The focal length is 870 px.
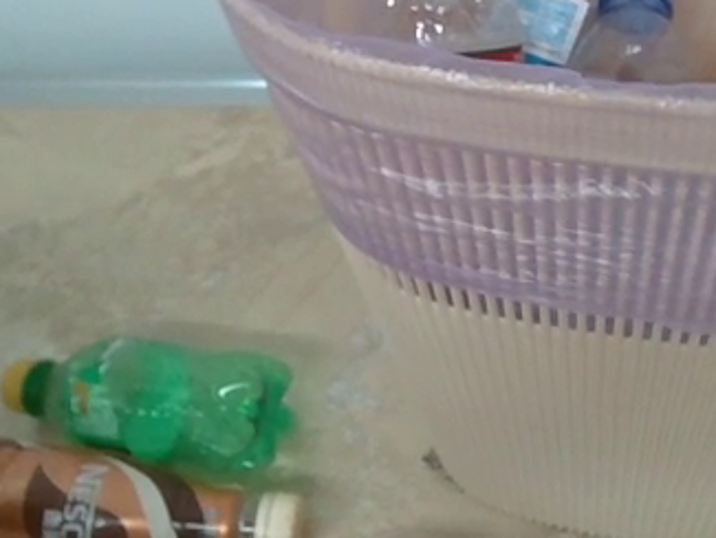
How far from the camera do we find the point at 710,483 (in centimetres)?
32.2

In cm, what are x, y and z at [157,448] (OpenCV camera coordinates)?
(-9.7, 8.8, 44.2)

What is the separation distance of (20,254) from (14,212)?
1.64 inches

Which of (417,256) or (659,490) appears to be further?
(659,490)

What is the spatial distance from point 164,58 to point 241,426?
0.441 m

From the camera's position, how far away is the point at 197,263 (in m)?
0.566

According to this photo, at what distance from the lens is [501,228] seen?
0.215 metres

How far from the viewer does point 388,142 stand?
0.203 metres

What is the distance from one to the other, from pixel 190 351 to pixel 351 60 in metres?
0.304

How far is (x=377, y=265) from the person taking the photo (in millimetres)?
269

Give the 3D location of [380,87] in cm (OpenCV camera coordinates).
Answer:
(0.5, -3.9, 18.7)

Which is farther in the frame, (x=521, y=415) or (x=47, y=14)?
(x=47, y=14)

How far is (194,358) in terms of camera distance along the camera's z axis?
46.0 centimetres

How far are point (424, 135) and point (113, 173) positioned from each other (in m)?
0.475

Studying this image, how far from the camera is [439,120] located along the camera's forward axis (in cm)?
18.7

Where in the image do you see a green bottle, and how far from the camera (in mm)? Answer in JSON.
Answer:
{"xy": [159, 402], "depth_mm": 444}

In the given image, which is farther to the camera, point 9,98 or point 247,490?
point 9,98

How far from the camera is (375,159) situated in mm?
212
